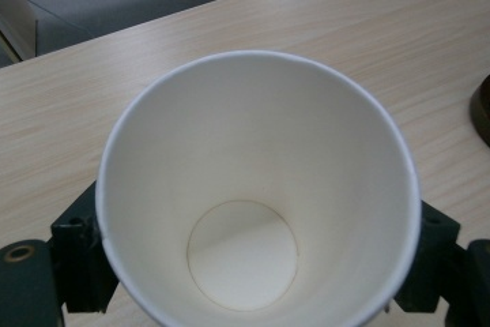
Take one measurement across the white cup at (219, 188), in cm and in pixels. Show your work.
Actual span ≈ 7.0 cm
Opposite edges: (97, 188), (417, 188)
Span in pixels = 417 - 97 = 320 px
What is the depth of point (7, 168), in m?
0.225
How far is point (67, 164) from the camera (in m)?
0.220
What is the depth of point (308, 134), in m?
0.093
